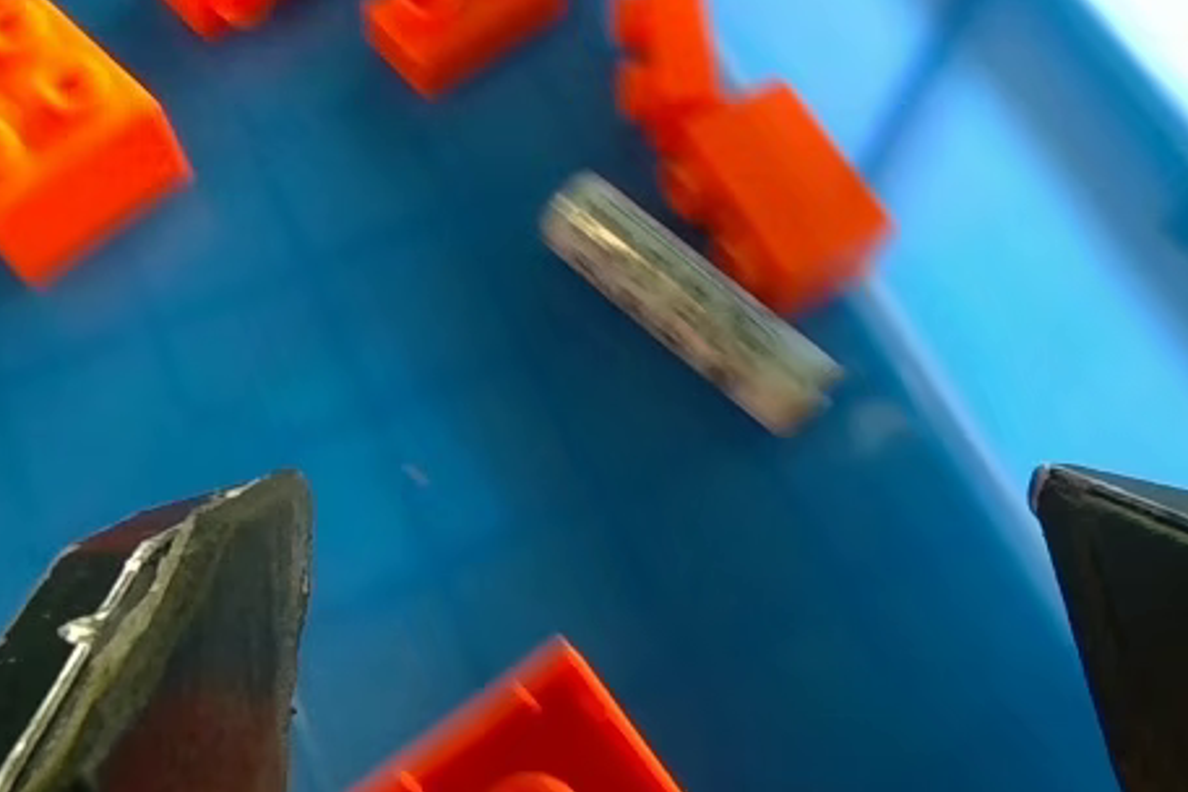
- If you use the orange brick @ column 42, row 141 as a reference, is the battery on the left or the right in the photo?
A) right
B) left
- A
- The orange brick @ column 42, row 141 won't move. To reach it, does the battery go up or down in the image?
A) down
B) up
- B
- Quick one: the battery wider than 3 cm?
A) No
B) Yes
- A
